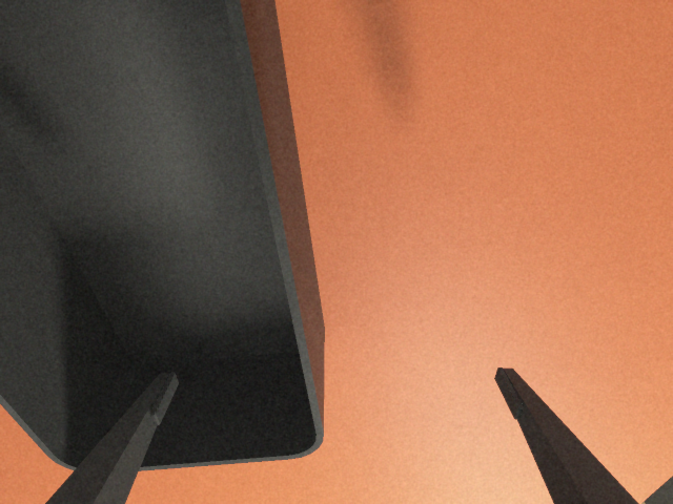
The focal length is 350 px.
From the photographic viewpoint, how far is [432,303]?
0.549ft

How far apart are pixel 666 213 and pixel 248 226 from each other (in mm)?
173

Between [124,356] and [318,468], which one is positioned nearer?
[124,356]

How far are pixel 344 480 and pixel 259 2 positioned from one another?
0.898 ft

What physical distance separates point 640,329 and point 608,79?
0.429ft

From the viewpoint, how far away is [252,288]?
15.7 centimetres

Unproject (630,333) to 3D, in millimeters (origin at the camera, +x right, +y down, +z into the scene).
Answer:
(151, 42, 180)

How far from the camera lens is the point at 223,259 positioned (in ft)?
0.489

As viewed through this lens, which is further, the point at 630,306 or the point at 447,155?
the point at 630,306

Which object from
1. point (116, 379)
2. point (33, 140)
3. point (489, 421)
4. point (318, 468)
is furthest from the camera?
point (318, 468)

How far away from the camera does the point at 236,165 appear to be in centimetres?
12.9

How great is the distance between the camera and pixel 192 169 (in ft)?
0.424

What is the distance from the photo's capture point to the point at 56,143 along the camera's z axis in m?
0.123

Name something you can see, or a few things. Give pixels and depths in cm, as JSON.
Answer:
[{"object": "bin", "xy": [155, 231], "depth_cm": 14.2}]

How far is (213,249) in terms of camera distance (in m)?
0.146

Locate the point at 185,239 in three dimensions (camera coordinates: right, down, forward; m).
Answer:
(-0.062, -0.005, 0.144)

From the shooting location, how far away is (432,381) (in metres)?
0.195
